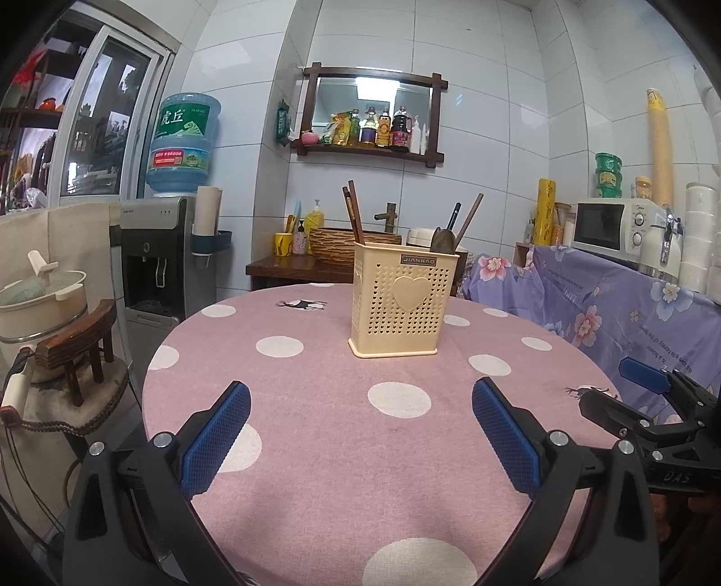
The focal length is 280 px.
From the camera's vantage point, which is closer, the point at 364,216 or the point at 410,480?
the point at 410,480

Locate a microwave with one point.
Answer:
(613,226)

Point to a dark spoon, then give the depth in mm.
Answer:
(442, 239), 401 mm

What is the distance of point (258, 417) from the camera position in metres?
0.239

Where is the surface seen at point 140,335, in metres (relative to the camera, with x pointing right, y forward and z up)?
(-0.854, 0.815, -0.126)

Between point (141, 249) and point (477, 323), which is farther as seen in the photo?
point (141, 249)

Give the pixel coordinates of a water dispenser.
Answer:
(158, 244)

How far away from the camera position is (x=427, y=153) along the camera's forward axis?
1212 millimetres

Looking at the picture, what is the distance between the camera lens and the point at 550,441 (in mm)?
61

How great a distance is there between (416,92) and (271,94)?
79.4 centimetres

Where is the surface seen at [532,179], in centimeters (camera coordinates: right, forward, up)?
(99.3, 126.1, 71.4)

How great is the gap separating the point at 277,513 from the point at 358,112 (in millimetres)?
1496

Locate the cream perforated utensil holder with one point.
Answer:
(401, 302)

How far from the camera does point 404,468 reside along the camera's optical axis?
0.649ft

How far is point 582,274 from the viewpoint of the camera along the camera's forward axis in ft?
2.686

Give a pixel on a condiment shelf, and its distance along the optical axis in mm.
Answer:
(374,113), 1145 mm

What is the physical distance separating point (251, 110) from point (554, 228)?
4.940 feet

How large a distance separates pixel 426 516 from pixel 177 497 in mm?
177

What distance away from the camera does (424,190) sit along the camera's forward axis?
1318mm

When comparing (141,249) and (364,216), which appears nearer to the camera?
(141,249)

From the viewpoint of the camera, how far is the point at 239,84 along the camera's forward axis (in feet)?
2.658

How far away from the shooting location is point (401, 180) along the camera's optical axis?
4.289 ft
